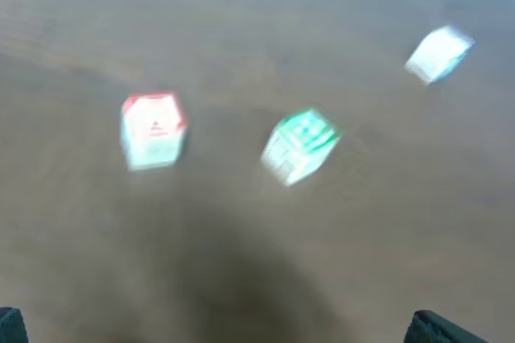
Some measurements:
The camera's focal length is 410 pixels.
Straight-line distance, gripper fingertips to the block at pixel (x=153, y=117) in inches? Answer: ~6.5 inches
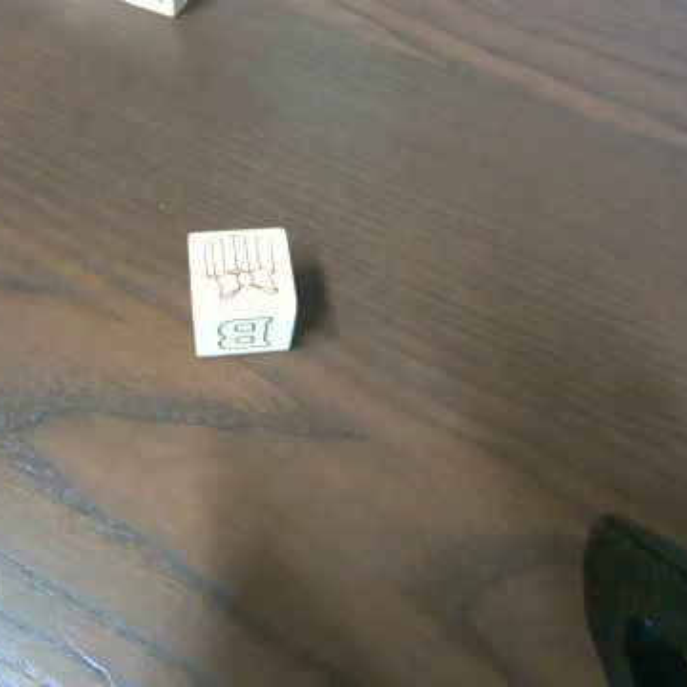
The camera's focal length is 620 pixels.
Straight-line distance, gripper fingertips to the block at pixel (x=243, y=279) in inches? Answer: ~4.1 inches
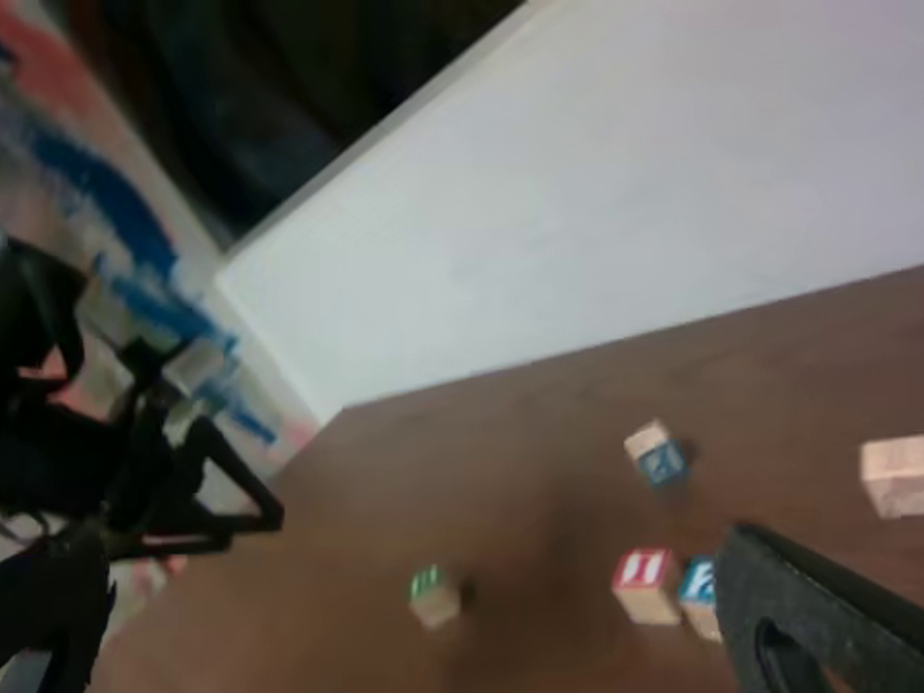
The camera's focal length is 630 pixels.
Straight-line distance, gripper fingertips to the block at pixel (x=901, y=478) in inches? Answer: ~13.7 inches
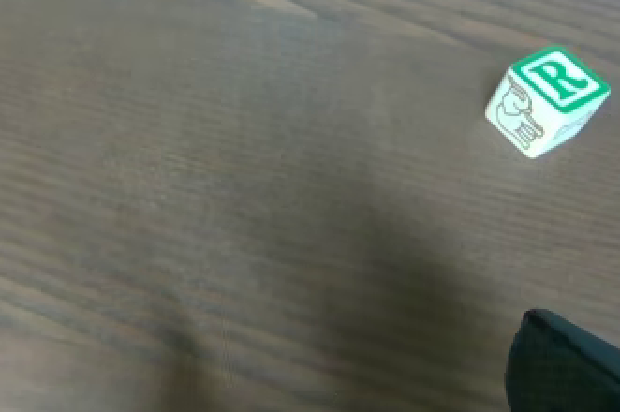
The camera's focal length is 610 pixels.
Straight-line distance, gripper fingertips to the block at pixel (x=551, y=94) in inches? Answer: ~7.8 inches
